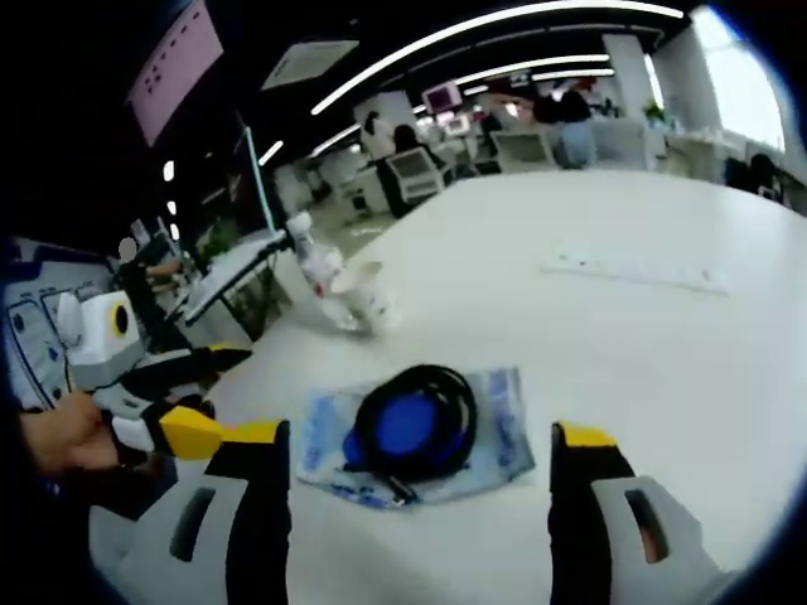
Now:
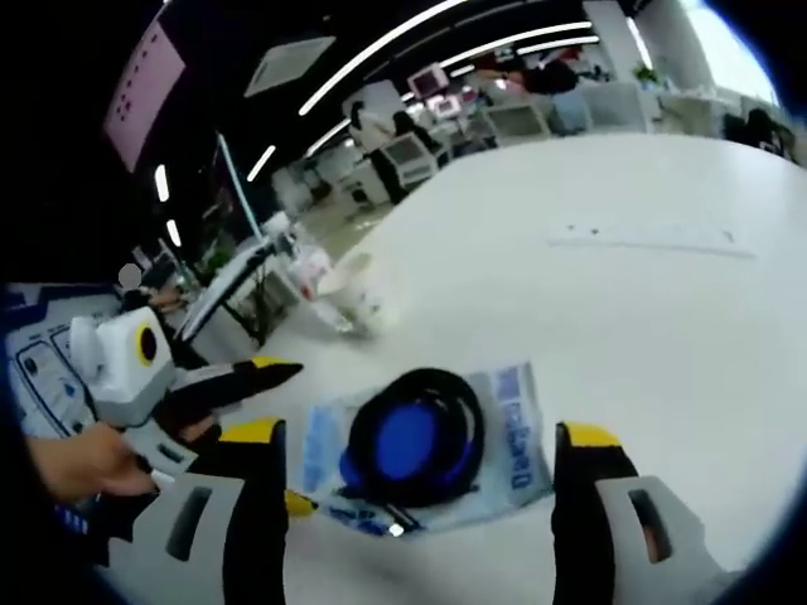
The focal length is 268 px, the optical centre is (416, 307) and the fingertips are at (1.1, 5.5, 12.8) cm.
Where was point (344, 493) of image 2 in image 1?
[346, 469]
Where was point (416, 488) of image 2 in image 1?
[414, 464]
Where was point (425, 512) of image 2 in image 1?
[422, 485]
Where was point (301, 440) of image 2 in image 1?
[306, 423]
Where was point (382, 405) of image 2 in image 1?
[385, 394]
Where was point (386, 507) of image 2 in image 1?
[386, 479]
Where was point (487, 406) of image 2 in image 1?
[480, 399]
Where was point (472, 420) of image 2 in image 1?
[466, 410]
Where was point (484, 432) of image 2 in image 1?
[477, 420]
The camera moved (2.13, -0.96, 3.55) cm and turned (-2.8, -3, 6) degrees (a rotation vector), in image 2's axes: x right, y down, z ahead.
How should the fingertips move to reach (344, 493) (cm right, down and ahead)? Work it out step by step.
In image 1: (346, 469)
Lens distortion: too large to triangulate
Depth ≈ 15.1 cm
Right of the camera ≈ -5.0 cm
Down from the camera ≈ 13.2 cm
From the fingertips = (right, down, depth) - fingertips = (-5.0, 13.2, 15.1) - (1.1, 5.5, 12.8) = (-6.1, 7.7, 2.3) cm
Between the fingers? no
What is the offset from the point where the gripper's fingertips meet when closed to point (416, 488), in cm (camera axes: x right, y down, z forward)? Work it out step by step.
In image 1: (414, 464)
Lens distortion: too large to triangulate
Depth ≈ 14.1 cm
Right of the camera ≈ 0.0 cm
Down from the camera ≈ 11.4 cm
From the fingertips = (right, down, depth) - fingertips = (0.0, 11.4, 14.1) - (1.1, 5.5, 12.8) = (-1.1, 5.9, 1.3) cm
Between the fingers? no
